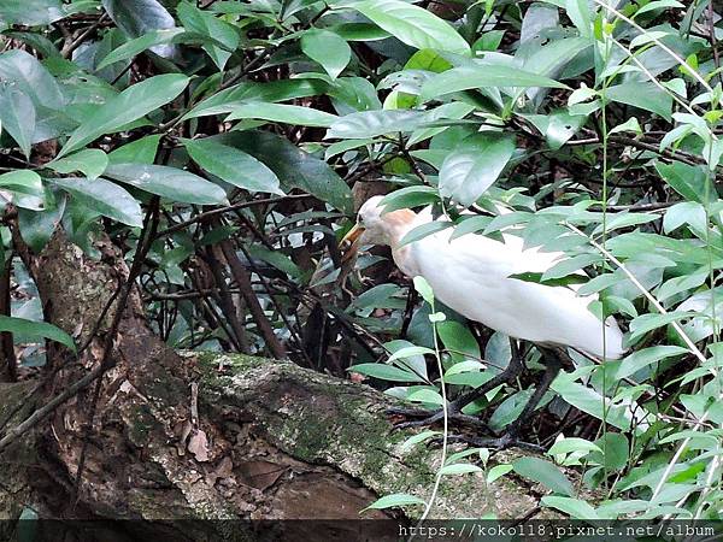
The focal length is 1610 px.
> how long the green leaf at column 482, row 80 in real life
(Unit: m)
0.18
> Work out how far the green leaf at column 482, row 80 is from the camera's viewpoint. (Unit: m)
2.02
